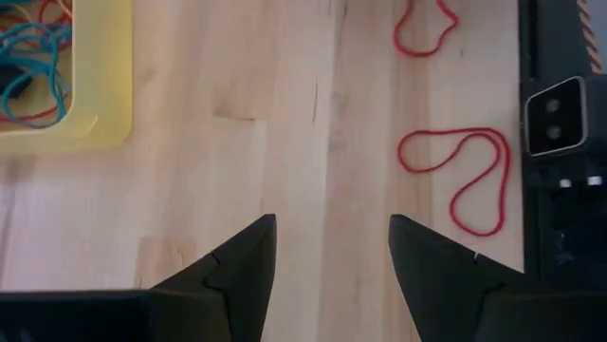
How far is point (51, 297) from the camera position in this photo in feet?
0.114

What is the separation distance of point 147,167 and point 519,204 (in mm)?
272

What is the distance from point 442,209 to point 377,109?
3.39 inches

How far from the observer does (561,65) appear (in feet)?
0.736

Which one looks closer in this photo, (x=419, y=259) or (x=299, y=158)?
(x=419, y=259)

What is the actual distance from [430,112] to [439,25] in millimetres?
71

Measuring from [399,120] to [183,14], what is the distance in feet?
0.624

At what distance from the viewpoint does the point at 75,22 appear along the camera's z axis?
176 millimetres

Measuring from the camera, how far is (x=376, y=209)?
219 mm

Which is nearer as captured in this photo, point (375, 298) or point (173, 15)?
point (375, 298)

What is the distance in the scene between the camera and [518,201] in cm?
21.6

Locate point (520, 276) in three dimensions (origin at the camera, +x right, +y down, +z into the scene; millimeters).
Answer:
(44, 21, 63)

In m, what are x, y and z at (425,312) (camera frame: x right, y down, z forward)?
(0.031, 0.036, 0.080)

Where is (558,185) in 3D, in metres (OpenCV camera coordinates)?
(0.175, 0.008, 0.211)

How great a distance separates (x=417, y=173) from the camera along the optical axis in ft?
0.727

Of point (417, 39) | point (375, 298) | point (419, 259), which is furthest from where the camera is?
point (417, 39)

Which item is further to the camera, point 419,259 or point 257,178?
point 257,178

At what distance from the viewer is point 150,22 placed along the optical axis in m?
0.244

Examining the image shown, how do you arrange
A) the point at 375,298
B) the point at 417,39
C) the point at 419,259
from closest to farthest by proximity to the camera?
the point at 419,259
the point at 375,298
the point at 417,39

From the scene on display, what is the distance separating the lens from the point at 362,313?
21.0 centimetres

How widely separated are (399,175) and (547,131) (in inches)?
3.75

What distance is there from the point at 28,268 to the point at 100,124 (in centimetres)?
12.3

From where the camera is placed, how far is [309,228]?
0.219m
